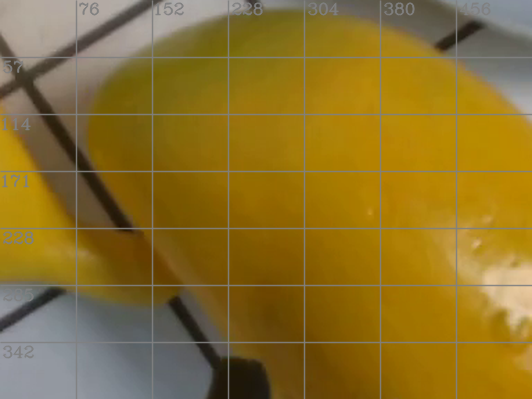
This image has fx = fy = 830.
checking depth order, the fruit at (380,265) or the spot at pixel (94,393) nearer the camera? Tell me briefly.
Closer: the fruit at (380,265)
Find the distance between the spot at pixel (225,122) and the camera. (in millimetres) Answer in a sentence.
It's 129 mm away.
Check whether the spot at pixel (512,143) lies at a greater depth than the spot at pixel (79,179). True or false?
false
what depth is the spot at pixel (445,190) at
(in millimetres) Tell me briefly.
Somewhere near 120 mm.
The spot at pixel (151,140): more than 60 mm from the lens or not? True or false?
true
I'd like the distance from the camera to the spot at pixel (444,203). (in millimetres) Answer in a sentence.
Its depth is about 120 mm.
